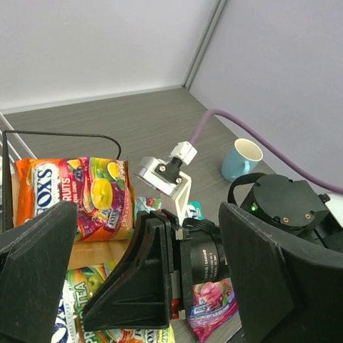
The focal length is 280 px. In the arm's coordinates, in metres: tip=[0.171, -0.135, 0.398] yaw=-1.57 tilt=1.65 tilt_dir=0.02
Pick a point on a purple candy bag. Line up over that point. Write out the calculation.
Purple candy bag: pixel (211, 308)
Going straight down, the gripper lands at: (103, 306)
Offset right in the picture ~ 0.209 m
Offset up in the picture ~ 0.079 m
Picture right, in the arm's axes = (cos(yaw), sin(yaw)) = (cos(-1.57), sin(-1.57)) = (0.001, -1.000)
Picture up, in the arm's axes = (-sin(yaw), cos(yaw)) = (1.000, 0.001)
Move = offset right * picture right + offset up * picture up = 0.209 * (0.001, -1.000) + 0.079 * (1.000, 0.001) = (0.079, -0.209) m
New position = tip + move = (0.171, -0.135) + (0.079, -0.209) = (0.250, -0.344) m
Distance to move = sqrt(0.079**2 + (-0.209)**2) = 0.223 m
Already lined up (within 0.02 m)? 0.223 >= 0.02, so no
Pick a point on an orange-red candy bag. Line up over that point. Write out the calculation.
Orange-red candy bag: pixel (78, 196)
Going straight down, the gripper lands at: (103, 306)
Offset right in the picture ~ -0.045 m
Offset up in the picture ~ 0.139 m
Picture right, in the arm's axes = (cos(yaw), sin(yaw)) = (cos(-1.57), sin(-1.57)) = (0.001, -1.000)
Picture up, in the arm's axes = (-sin(yaw), cos(yaw)) = (1.000, 0.001)
Move = offset right * picture right + offset up * picture up = -0.045 * (0.001, -1.000) + 0.139 * (1.000, 0.001) = (0.139, 0.045) m
New position = tip + move = (0.171, -0.135) + (0.139, 0.045) = (0.310, -0.090) m
Distance to move = sqrt(0.139**2 + 0.045**2) = 0.146 m
Already lined up (within 0.02 m)? 0.146 >= 0.02, so no
